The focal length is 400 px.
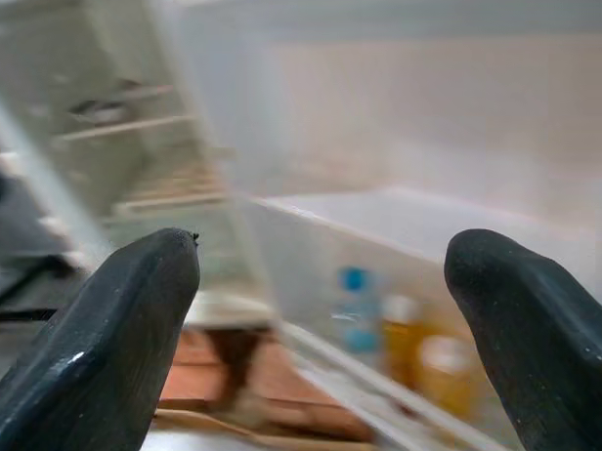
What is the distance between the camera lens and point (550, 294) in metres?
0.066

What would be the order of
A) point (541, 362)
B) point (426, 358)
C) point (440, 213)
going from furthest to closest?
point (426, 358) → point (440, 213) → point (541, 362)

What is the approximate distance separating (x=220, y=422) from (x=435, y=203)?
0.740 m

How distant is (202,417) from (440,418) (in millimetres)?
599

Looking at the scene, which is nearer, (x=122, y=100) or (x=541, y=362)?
(x=541, y=362)

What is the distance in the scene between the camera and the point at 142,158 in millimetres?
915

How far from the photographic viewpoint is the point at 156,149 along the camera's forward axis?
36.98 inches

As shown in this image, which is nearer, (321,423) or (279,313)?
(279,313)

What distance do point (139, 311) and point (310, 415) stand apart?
82.1cm

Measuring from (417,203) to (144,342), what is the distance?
344mm

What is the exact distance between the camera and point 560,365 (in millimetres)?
62

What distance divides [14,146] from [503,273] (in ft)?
2.401

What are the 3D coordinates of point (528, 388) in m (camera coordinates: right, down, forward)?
(0.041, 0.029, 0.071)

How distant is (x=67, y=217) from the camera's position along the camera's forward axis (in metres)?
0.702

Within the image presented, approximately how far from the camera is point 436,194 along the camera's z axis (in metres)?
0.373

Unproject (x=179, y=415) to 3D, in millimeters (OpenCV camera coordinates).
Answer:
(-272, 423, 885)

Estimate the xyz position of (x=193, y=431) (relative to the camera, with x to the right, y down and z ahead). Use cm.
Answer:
(-24.2, 46.1, 88.9)

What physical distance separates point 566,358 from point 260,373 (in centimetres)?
79.8

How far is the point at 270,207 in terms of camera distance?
0.459 meters

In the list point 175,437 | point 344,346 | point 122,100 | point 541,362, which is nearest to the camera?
point 541,362

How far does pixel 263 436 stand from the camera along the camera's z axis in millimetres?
823

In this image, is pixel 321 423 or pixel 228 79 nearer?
pixel 228 79

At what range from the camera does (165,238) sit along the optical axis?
0.273 ft
